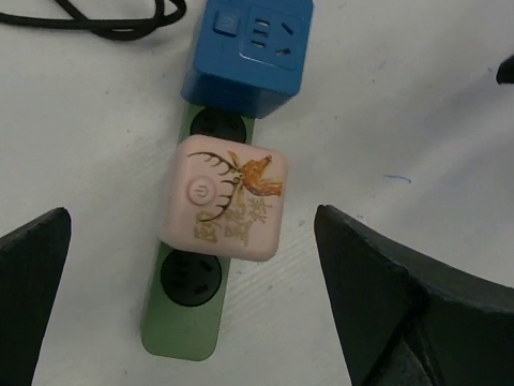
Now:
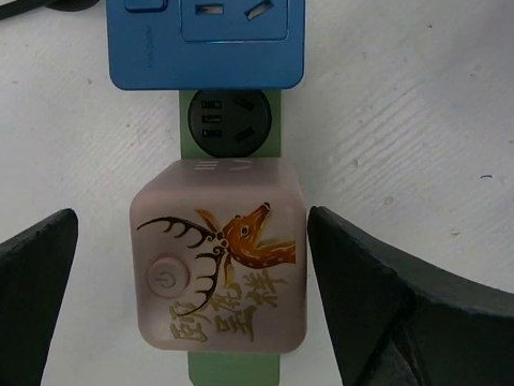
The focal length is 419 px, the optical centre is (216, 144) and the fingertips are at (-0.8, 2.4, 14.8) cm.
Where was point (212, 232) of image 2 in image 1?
[235, 167]
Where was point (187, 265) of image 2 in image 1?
[215, 185]
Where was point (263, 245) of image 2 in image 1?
[264, 181]
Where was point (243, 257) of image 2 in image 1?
[251, 187]
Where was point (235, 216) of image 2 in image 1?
[251, 160]
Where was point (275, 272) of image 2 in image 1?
[268, 200]
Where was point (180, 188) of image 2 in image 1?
[216, 139]
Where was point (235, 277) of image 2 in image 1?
[243, 199]
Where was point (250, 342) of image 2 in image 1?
[244, 247]
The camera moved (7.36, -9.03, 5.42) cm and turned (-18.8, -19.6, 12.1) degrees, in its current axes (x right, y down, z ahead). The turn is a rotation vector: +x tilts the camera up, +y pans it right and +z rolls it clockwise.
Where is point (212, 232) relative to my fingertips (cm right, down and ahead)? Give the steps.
In image 1: (235, 167)
Lens distortion: small
Without the rotation = (235, 167) rotated by (18.8, 19.6, -12.1) degrees = (380, 0)
Parallax in y = 0 - 232 = -232 px
Pixels from centre = 0 - 144 = -144 px
Depth = (focal length × move down - pixels from centre × move ahead) / parallax = (419 × (-9.03) - (-144) × 5.42) / (-232) = (-3783.57 - (-780.48)) / (-232) = -3003.09 / (-232) = 12.9 cm
Right of the camera = (x - centre x) × depth / focal length = (212 - 216) × 12.9 / 419 = -0.1 cm
Down from the camera = (y - centre y) × depth / focal length = (232 - 144) × 12.9 / 419 = 2.7 cm
From the fingertips = (right, down, depth) - fingertips = (-0.1, 2.7, 12.9) - (-0.8, 2.4, 14.8) = (0.7, 0.3, -1.9) cm
Would the fingertips close on that exact spot? maybe
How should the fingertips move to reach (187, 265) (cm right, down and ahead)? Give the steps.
In image 1: (215, 185)
Lens distortion: small
Without the rotation = (215, 185) rotated by (18.8, 19.6, -12.1) degrees = (360, 26)
Parallax in y = 26 - 265 = -239 px
Pixels from centre = 26 - 144 = -118 px
Depth = (focal length × move down - pixels from centre × move ahead) / parallax = (419 × (-9.03) - (-118) × 5.42) / (-239) = (-3783.57 - (-639.56)) / (-239) = -3144.01 / (-239) = 13.2 cm
Right of the camera = (x - centre x) × depth / focal length = (187 - 216) × 13.2 / 419 = -0.9 cm
Down from the camera = (y - centre y) × depth / focal length = (265 - 144) × 13.2 / 419 = 3.8 cm
From the fingertips = (right, down, depth) - fingertips = (-0.9, 3.8, 13.2) - (-0.8, 2.4, 14.8) = (-0.1, 1.4, -1.6) cm
Would the fingertips close on that exact spot? yes
